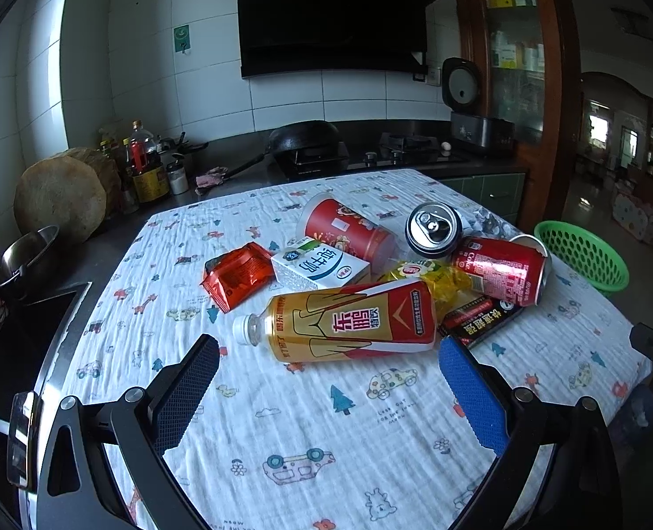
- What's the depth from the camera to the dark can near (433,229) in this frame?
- 271 millimeters.
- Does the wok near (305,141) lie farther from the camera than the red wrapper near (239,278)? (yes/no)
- Yes.
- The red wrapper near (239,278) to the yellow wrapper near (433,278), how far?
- 244 millimeters.
